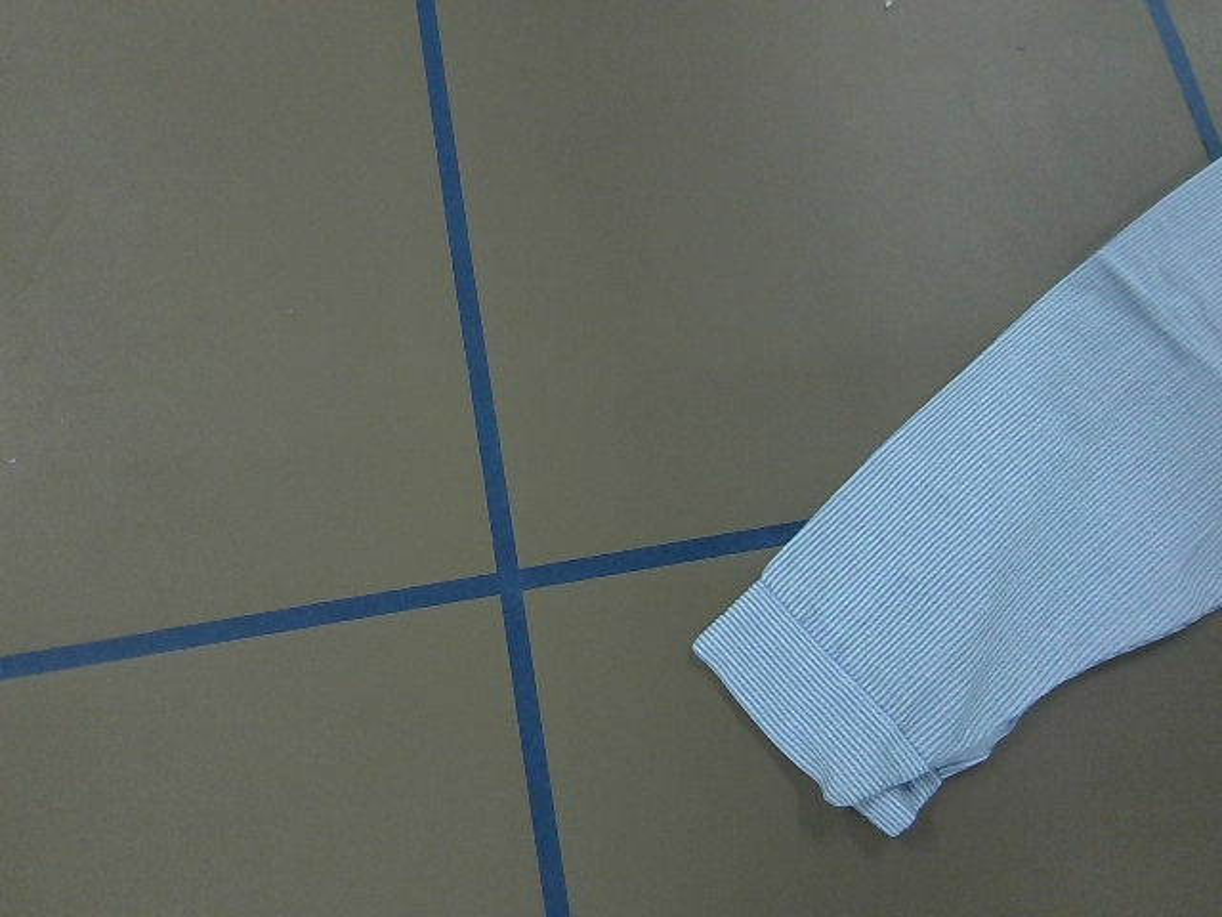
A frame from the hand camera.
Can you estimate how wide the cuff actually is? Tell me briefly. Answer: Somewhere near 1.7 in.
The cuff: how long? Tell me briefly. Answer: I make the cuff about 4.5 in.
